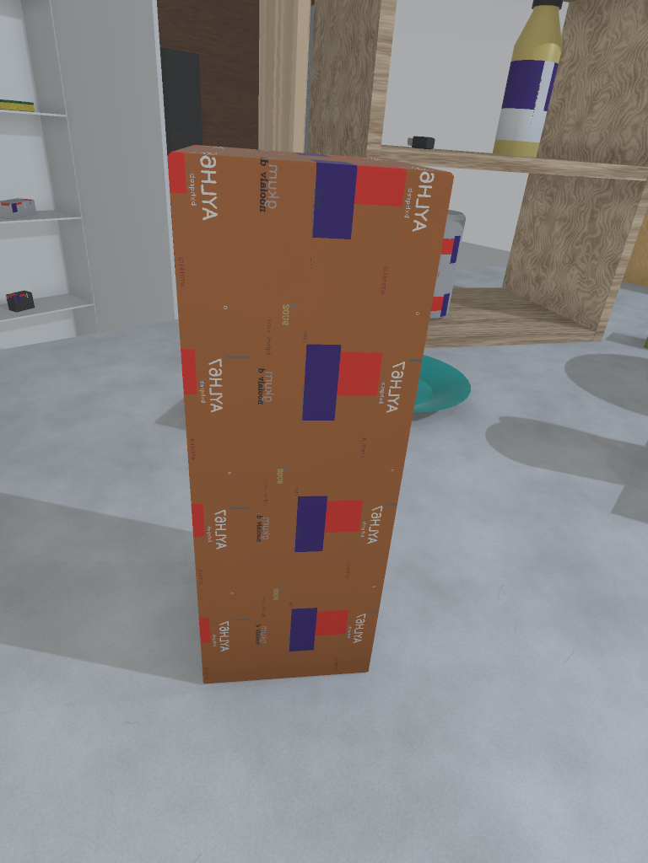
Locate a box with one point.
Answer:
(298, 392)

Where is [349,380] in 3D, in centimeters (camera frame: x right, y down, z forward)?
(0.8, -1.5, 15.8)

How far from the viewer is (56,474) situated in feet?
1.116

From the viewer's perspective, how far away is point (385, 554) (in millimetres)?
195

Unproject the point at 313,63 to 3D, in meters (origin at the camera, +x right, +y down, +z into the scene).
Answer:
(-0.012, -0.424, 0.604)

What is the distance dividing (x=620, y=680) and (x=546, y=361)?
0.416 metres

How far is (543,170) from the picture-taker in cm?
53.4

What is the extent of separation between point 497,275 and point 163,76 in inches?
110.77

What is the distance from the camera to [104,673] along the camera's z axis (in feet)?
0.722

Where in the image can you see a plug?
(421,142)

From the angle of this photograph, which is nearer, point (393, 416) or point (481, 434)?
point (393, 416)

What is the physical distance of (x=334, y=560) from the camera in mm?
193

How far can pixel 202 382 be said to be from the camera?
0.498 ft

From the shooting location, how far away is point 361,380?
15.8 cm

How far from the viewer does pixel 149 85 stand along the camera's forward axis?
4.419 ft

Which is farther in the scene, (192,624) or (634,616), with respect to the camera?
(634,616)

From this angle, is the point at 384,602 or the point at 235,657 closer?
the point at 235,657

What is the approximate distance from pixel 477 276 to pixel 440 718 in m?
0.876

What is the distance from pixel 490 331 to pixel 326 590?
0.502 m
